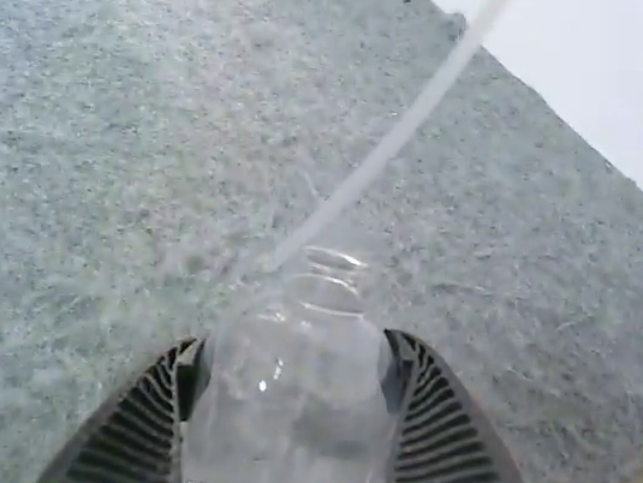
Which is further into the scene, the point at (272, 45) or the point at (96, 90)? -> point at (272, 45)
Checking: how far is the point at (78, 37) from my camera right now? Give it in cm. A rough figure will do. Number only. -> 33
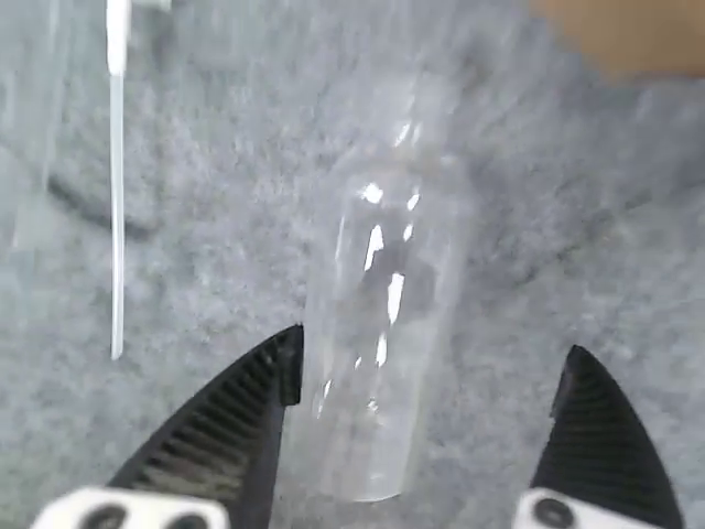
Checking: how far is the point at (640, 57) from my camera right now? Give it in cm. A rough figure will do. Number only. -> 14
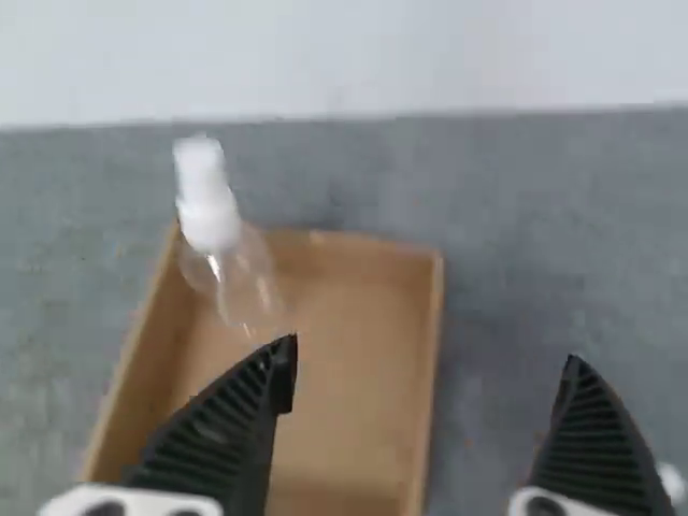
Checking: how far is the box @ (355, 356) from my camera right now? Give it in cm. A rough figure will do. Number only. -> 35
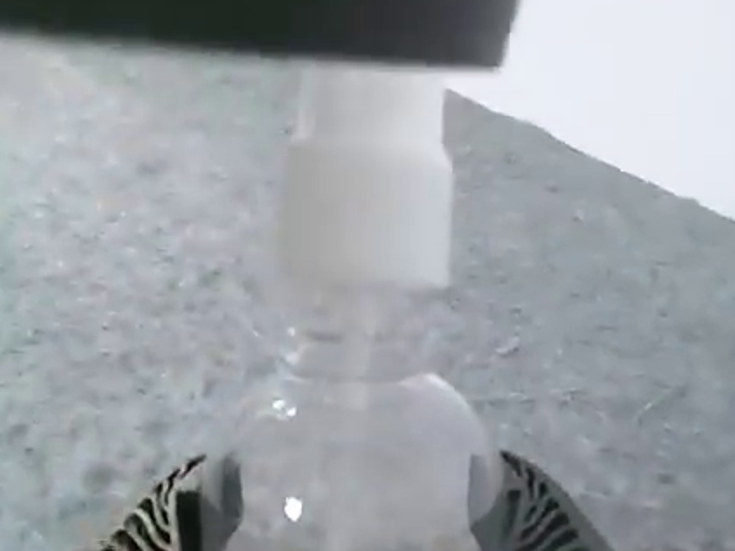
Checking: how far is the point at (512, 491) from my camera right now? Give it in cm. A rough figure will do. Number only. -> 11
